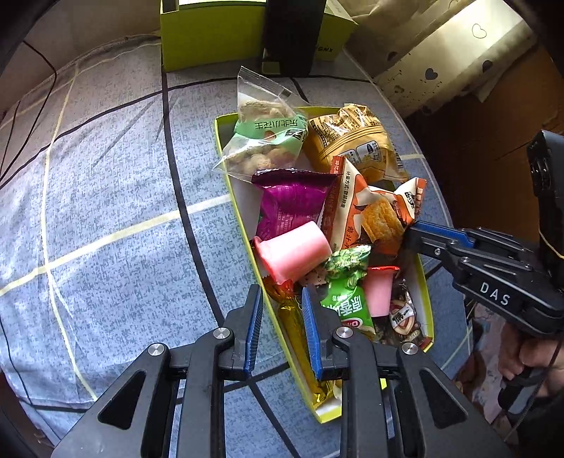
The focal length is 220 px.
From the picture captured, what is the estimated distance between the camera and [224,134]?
0.542 feet

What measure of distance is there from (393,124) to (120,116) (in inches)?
14.62

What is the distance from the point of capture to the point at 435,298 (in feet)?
0.737

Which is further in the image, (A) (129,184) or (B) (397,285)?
(B) (397,285)

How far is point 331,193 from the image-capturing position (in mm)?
162

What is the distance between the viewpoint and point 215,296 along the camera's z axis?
6.48 inches

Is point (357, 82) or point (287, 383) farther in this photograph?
point (357, 82)

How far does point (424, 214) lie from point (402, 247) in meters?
0.125

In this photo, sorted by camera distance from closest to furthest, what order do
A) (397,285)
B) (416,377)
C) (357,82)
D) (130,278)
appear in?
(416,377)
(130,278)
(397,285)
(357,82)

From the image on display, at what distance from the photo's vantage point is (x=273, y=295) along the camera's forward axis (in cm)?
15.7

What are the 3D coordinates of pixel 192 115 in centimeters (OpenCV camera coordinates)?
(-9.3, -12.7, 18.9)

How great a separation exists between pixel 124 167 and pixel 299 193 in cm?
16.7

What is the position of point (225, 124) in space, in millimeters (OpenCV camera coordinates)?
(-47, -95, 163)

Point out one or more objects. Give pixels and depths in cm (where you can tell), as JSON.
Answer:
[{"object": "clear peanut bag", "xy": [264, 140]}, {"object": "yellow bag", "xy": [353, 140], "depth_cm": 15.9}, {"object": "purple pack", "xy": [292, 201], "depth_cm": 14.4}, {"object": "green box", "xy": [212, 35]}, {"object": "green candy", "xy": [347, 299], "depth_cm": 14.6}, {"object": "yellow-green tray", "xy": [237, 212]}]

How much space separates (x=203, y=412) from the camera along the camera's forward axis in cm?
4.2

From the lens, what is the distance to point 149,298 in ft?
0.490

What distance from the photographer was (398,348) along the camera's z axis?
0.215 ft

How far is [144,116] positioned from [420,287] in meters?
0.347
